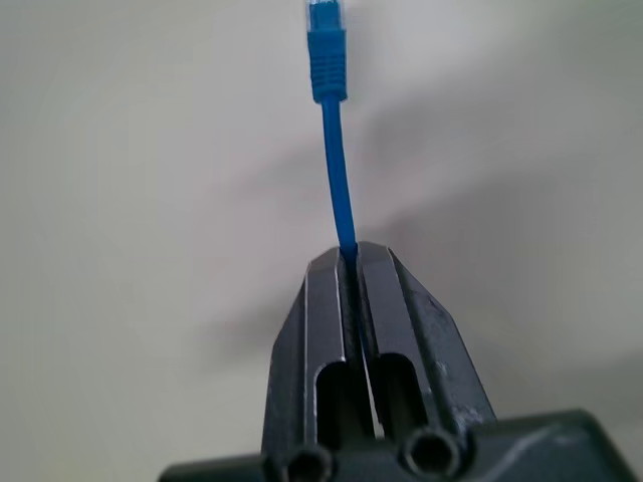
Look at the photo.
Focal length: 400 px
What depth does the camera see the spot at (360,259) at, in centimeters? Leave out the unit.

8.4

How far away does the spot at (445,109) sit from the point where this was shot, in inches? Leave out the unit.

4.9

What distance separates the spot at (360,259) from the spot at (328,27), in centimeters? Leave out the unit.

5.2

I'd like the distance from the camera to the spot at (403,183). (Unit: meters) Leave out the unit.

0.123

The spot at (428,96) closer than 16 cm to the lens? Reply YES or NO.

YES

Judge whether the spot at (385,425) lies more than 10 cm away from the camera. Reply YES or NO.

NO

